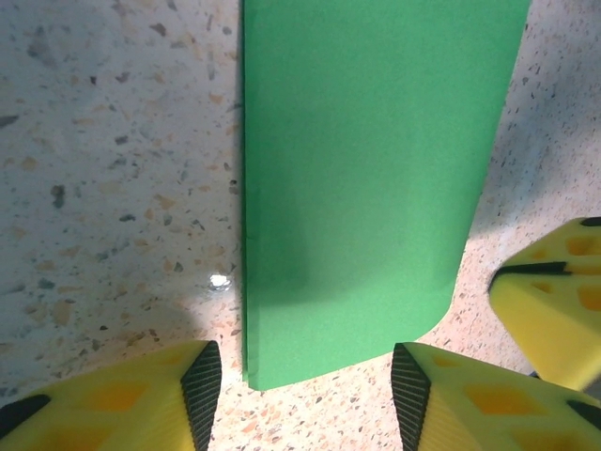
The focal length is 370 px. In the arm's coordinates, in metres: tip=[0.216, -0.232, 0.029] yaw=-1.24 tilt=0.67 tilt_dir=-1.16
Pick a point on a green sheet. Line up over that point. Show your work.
Green sheet: pixel (374, 98)
Where the gripper would land: (265, 320)
Error right in the picture ≈ 0.038 m
Error up in the picture ≈ 0.060 m
Picture right, in the arm's axes = (cos(yaw), sin(yaw)) = (cos(-1.24), sin(-1.24)) = (0.325, -0.946)
Picture up, in the arm's axes = (-sin(yaw), cos(yaw)) = (0.946, 0.325)
Move = error right · picture right + error up · picture up = 0.038 · (0.325, -0.946) + 0.060 · (0.946, 0.325) = (0.069, -0.016) m
Goal = tip + move = (0.216, -0.232) + (0.069, -0.016) = (0.285, -0.248) m
Length of the move = √(0.069² + (-0.016)²) = 0.071 m
Lined up before moving (within 0.02 m)? 0.071 ≥ 0.02, so no
